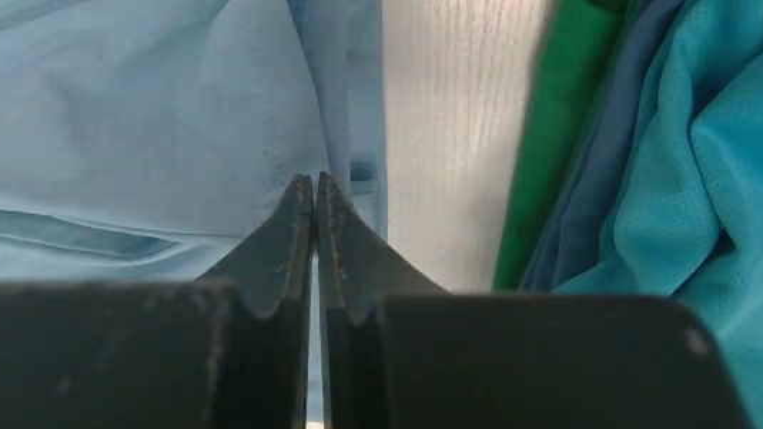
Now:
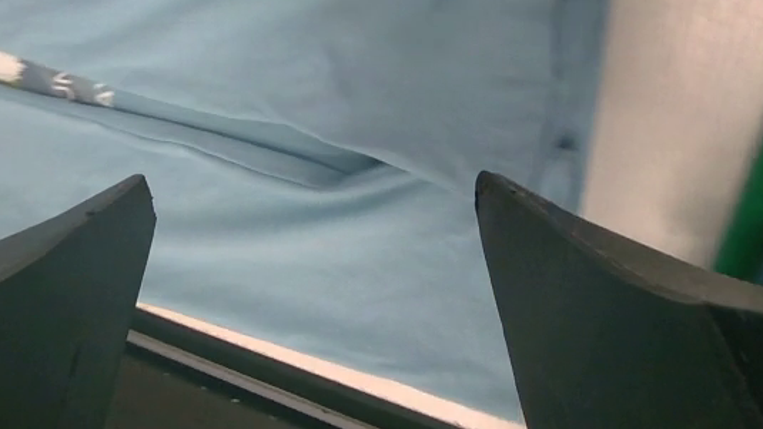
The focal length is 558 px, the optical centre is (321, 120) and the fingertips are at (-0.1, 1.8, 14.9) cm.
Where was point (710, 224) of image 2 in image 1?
[495, 214]
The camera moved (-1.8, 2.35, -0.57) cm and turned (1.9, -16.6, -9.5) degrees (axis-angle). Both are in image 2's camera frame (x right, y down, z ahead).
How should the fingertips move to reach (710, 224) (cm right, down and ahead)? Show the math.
In image 1: (495, 214)
Lens distortion: small
Corrected for the turn = (495, 214) rotated by (-1.9, 16.6, 9.5) degrees = (674, 295)
Disparity in y = 295 - 224 = 71 px
Pixels from centre = 295 - 120 = 175 px
Depth = (focal length · move down - pixels from centre · move ahead) / disparity = (558 · 2.35 - 175 · (-0.57)) / 71 = (1311.3 - (-99.75)) / 71 = 1411.05 / 71 = 19.9 cm
Right of the camera ≈ 14.1 cm
Down from the camera ≈ 3.8 cm
Offset = (right, down, depth) - fingertips = (14.1, 3.8, 19.9) - (-0.1, 1.8, 14.9) = (14.2, 2.0, 5.0) cm
Between the fingers? no
